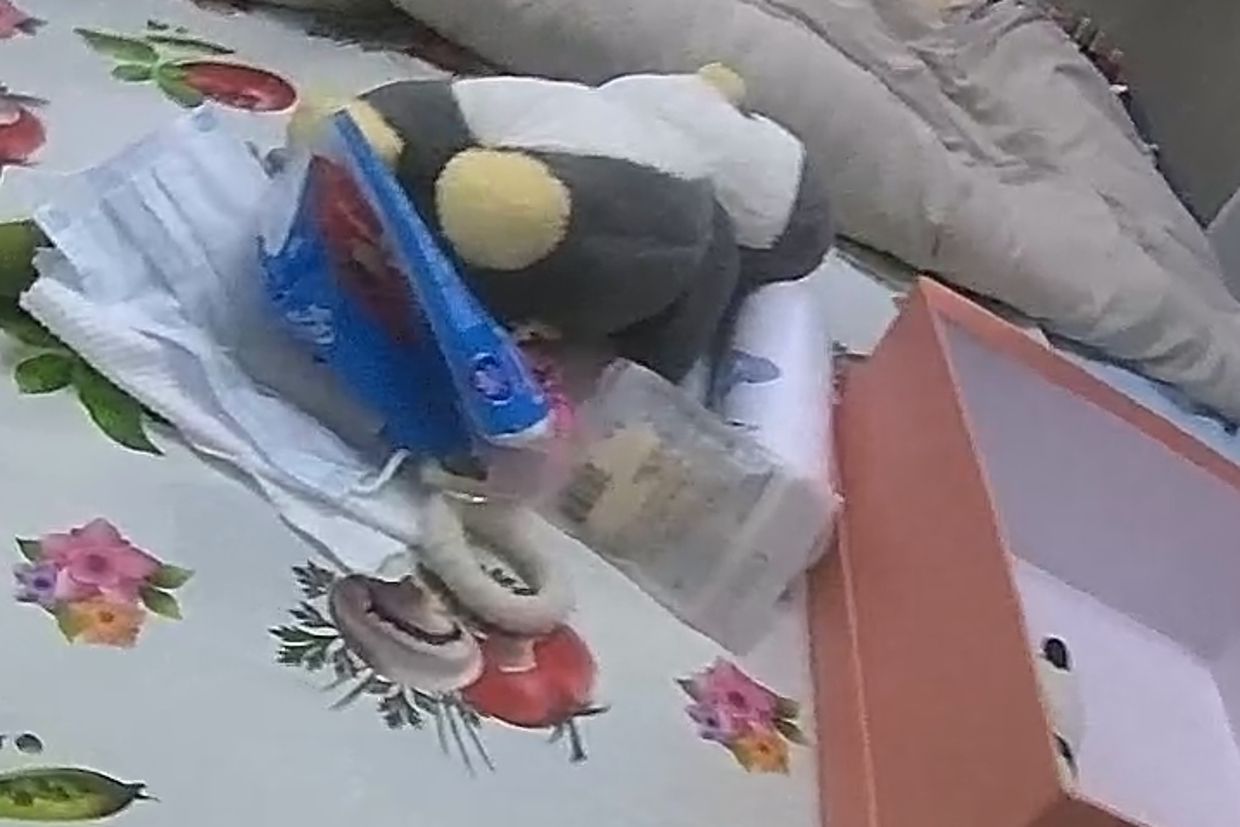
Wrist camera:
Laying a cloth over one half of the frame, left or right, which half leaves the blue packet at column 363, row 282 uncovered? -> Right.
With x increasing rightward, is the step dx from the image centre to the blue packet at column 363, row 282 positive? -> No.
